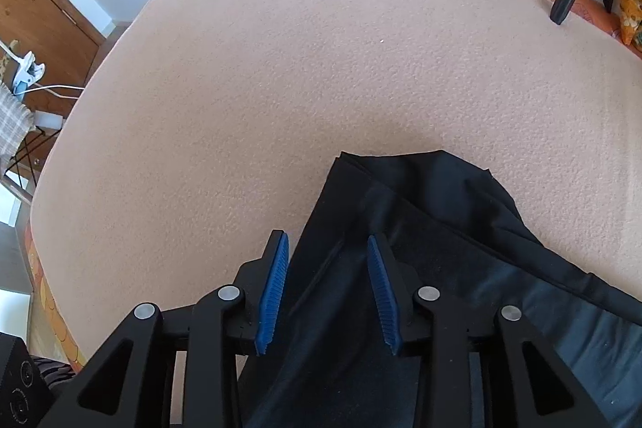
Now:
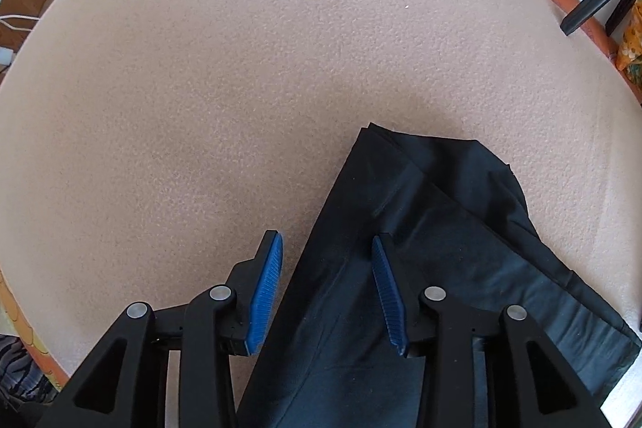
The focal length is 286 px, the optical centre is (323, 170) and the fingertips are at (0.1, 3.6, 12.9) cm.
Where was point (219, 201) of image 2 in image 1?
[228, 232]
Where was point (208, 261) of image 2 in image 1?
[220, 281]
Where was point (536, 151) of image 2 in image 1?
[531, 152]
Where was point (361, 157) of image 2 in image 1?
[336, 184]
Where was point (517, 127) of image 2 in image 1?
[505, 132]
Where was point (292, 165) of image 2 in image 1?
[284, 198]
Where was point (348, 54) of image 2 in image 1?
[329, 96]
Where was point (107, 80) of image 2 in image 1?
[141, 141]
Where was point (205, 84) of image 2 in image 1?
[216, 139]
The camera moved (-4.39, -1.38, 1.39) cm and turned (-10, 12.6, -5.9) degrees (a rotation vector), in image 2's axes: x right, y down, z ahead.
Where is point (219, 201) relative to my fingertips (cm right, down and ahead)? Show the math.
Same point in image 1: (228, 232)
Lens distortion: small
Corrected for the turn = (228, 232) rotated by (10, -12.6, 5.9) degrees = (150, 171)
Parallax in x = 150 - 219 = -69 px
Pixels from centre = 150 - 323 = -173 px
Depth = (focal length * move right - pixels from centre * move ahead) / parallax = (286 * (-4.39) - (-173) * 1.39) / (-69) = (-1255.54 - (-240.47)) / (-69) = -1015.07 / (-69) = 14.7 cm
Right of the camera ~ -5.7 cm
Down from the camera ~ 1.7 cm
From the fingertips = (right, down, depth) - fingertips = (-5.7, 1.7, 14.7) - (0.1, 3.6, 12.9) = (-5.8, -1.9, 1.8) cm
Between the fingers? no
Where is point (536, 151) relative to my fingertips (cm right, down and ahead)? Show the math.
Same point in image 1: (531, 152)
Lens distortion: too large to triangulate
Depth ~ 14.9 cm
Right of the camera ~ 14.1 cm
Down from the camera ~ -1.2 cm
From the fingertips = (right, down, depth) - fingertips = (14.1, -1.2, 14.9) - (0.1, 3.6, 12.9) = (14.0, -4.8, 2.0) cm
Between the fingers? no
